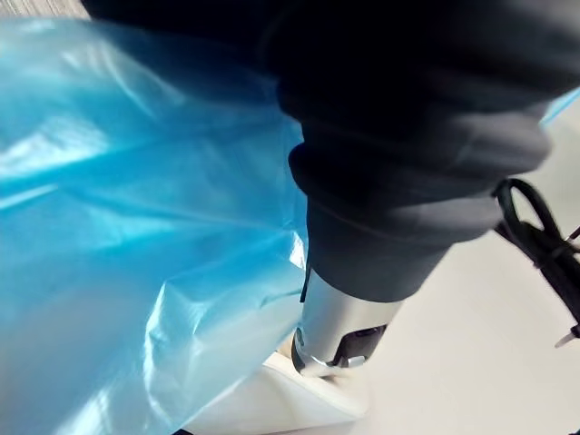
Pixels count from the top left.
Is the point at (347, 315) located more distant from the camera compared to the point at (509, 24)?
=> yes
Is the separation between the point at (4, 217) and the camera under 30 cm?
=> yes
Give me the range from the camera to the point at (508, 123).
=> 13.4 cm
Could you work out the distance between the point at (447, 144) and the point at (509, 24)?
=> 4.8 cm
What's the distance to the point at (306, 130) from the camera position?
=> 14.7 cm
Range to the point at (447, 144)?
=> 12.9 cm
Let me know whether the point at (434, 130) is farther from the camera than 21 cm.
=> no
